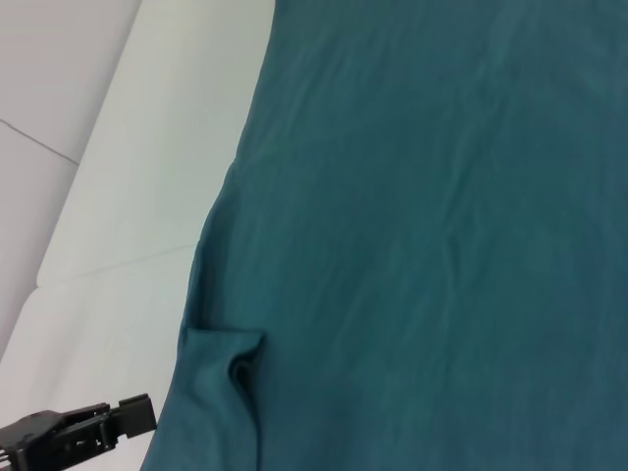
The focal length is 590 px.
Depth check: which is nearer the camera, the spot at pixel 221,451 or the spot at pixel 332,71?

The spot at pixel 221,451

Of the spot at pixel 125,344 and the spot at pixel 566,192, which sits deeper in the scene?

The spot at pixel 125,344

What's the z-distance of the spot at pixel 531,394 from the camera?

29.7 cm

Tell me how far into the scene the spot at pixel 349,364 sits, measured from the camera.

38.1 cm

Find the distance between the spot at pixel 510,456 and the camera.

29.1 cm

